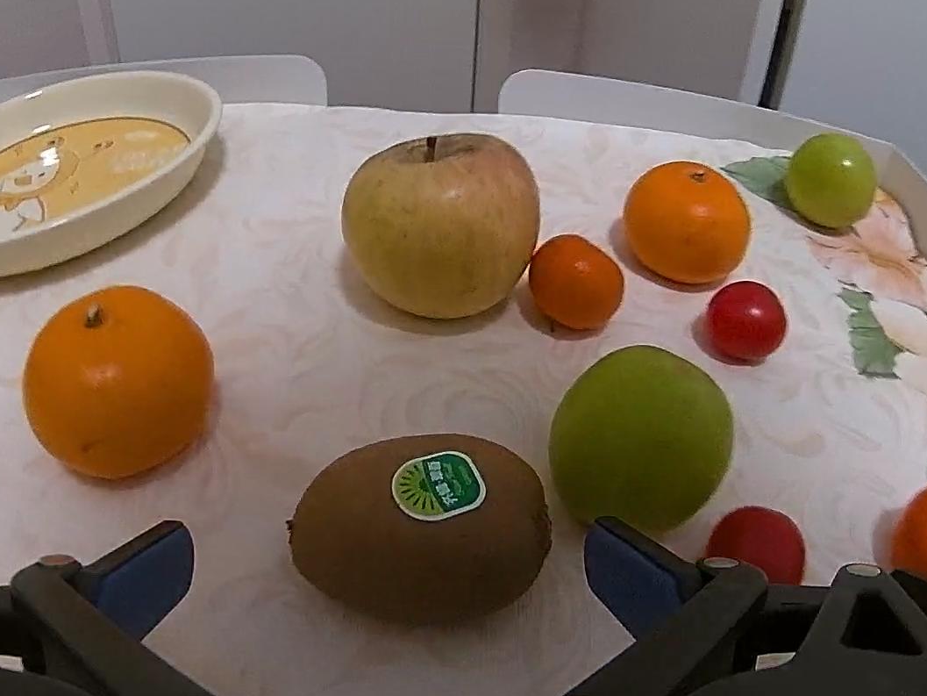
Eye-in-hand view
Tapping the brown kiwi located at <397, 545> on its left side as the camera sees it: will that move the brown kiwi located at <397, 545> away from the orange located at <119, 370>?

Yes.

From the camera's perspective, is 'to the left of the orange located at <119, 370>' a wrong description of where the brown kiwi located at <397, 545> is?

Yes.

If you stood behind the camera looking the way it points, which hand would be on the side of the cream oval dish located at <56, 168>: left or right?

Left.

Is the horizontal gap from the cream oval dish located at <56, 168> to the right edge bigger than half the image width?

Yes.

